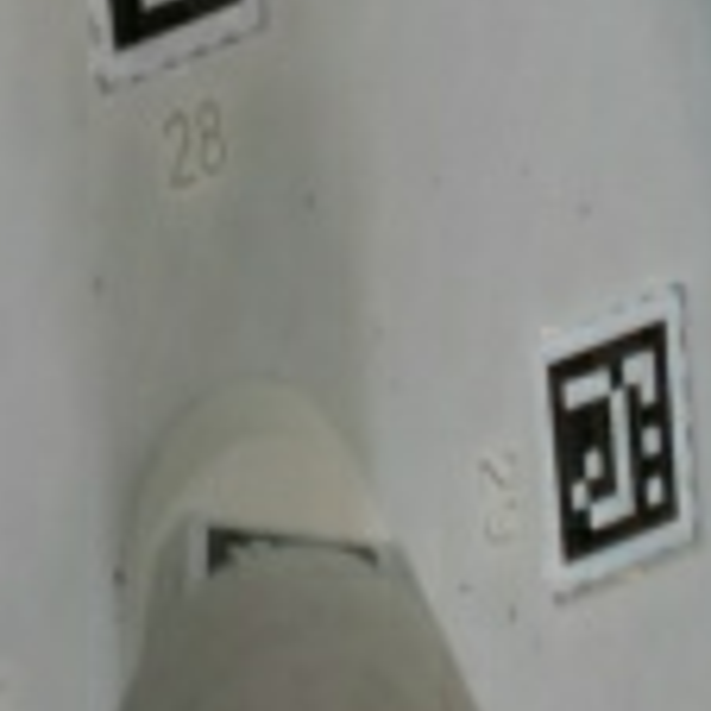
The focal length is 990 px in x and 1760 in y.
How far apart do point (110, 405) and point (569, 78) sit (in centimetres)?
7.9

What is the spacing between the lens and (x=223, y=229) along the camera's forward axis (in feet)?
0.511

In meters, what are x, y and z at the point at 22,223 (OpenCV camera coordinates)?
(-0.051, -0.012, 0.149)

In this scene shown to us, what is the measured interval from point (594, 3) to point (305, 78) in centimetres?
4.7

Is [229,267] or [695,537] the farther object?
[695,537]

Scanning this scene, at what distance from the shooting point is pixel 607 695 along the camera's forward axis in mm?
176

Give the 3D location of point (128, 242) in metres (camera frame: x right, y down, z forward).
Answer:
(-0.035, -0.010, 0.153)

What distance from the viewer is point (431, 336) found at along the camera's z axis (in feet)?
0.540

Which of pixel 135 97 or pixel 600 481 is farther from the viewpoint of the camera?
pixel 600 481

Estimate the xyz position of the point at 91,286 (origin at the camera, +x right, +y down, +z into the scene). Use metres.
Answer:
(-0.041, -0.006, 0.152)

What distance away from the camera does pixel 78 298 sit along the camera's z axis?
0.152m

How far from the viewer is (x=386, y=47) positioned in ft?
0.522

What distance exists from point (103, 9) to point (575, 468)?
8.8 cm

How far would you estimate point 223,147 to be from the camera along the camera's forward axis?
0.155 metres

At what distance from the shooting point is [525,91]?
0.539 ft

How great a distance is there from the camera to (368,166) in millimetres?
160

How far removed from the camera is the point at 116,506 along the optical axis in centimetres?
15.5

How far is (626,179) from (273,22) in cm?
6.0

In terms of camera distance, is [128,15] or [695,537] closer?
[128,15]

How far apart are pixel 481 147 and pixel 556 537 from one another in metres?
0.040

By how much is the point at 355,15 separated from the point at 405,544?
4.9cm
